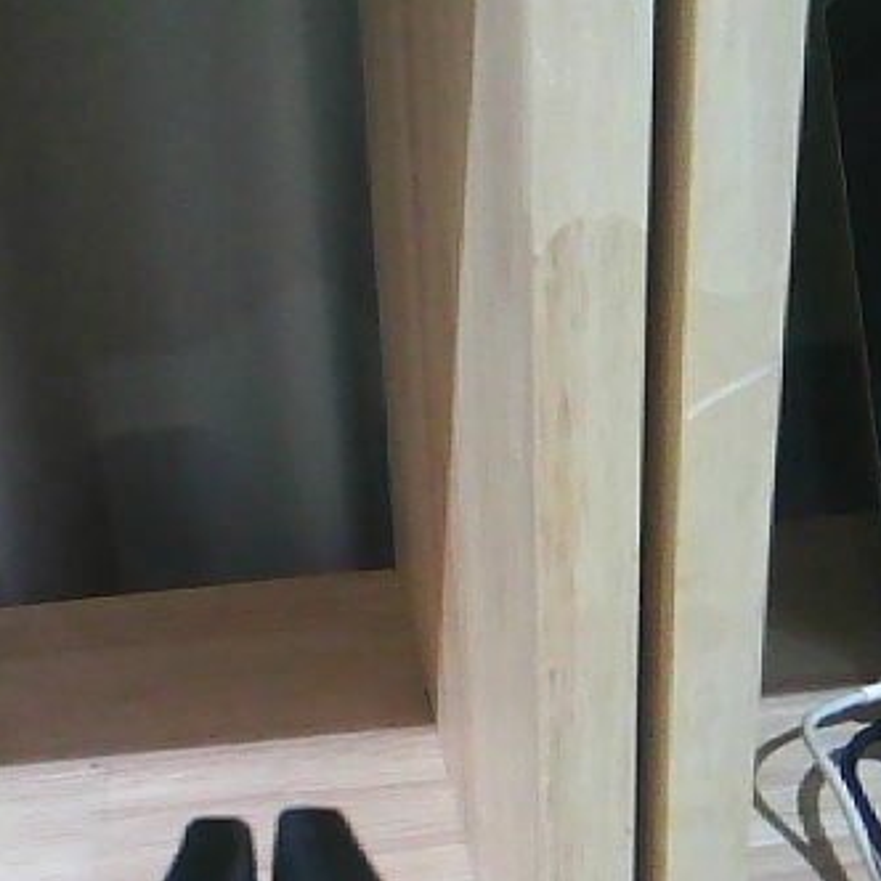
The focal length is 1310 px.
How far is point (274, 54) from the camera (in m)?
0.56
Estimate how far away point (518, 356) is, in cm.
23.3
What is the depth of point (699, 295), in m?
0.21
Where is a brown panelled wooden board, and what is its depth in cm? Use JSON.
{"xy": [728, 107], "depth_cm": 20.3}
